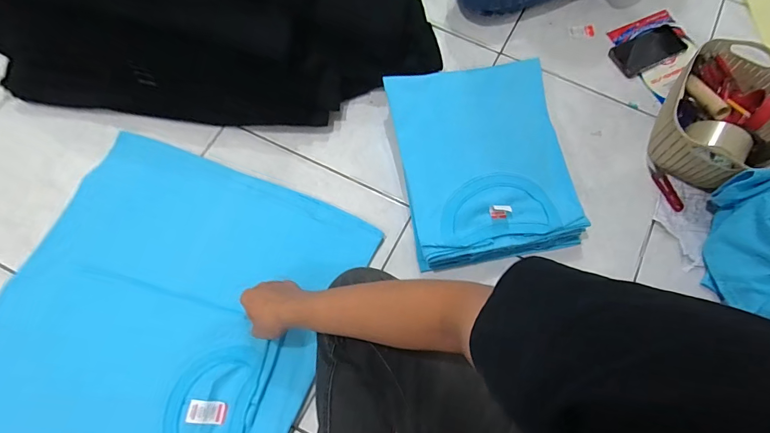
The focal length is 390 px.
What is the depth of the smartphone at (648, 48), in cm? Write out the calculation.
Opposite edges: (615, 64), (682, 31)
Actual size parallel to the image plane ≈ 15.8 cm
Size in the image = sqrt((682 - 615)^2 + (64 - 31)^2) = 75 px
Distance from the camera = focal length * actual size / size in the image = 390 * 15.8 / 75 = 82.2 cm
